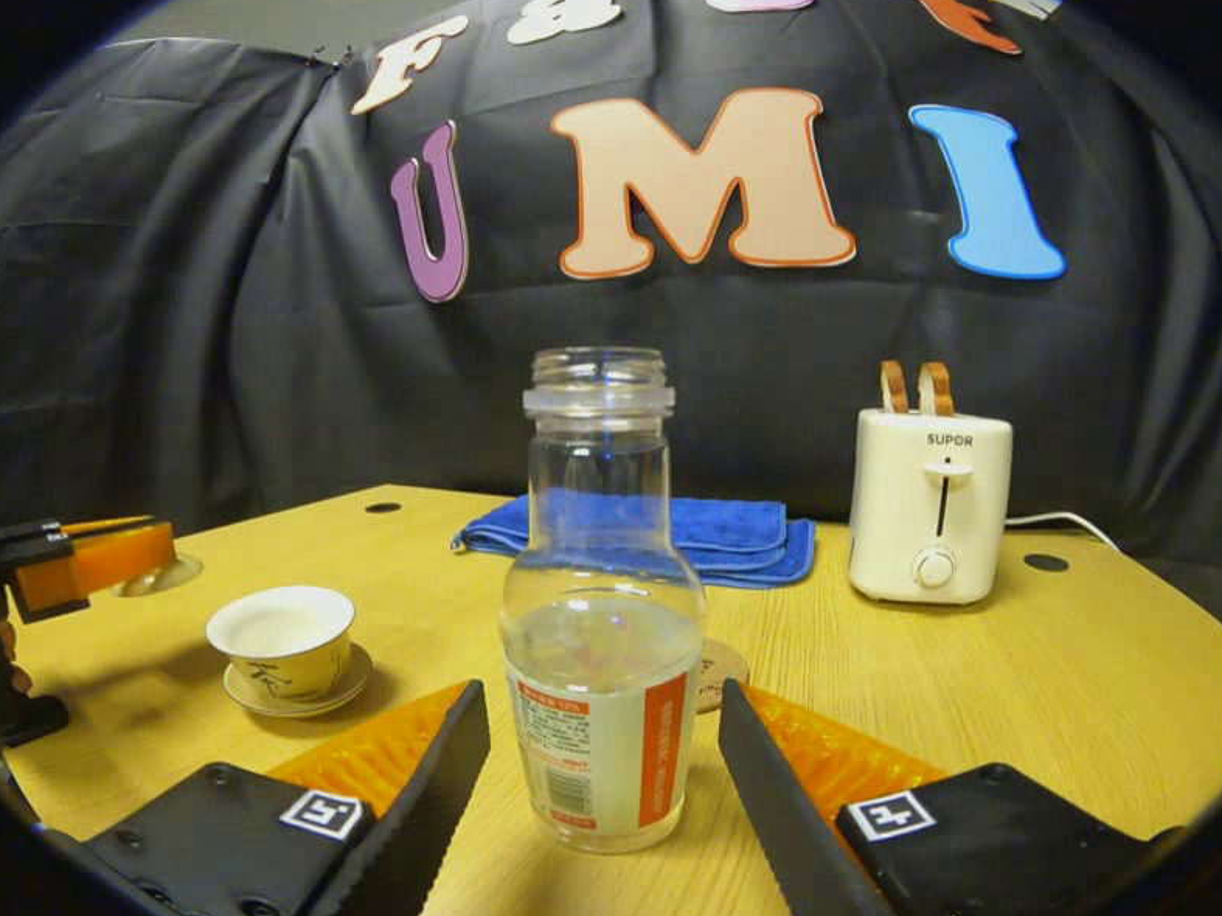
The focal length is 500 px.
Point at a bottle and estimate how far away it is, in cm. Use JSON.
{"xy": [600, 634], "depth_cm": 10.1}
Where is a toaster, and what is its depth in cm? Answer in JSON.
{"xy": [929, 502], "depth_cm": 28.7}
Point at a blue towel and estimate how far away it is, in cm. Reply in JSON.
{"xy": [708, 533], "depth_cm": 43.6}
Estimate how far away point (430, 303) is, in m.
0.638
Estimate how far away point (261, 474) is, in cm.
66.8
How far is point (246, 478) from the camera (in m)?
0.679
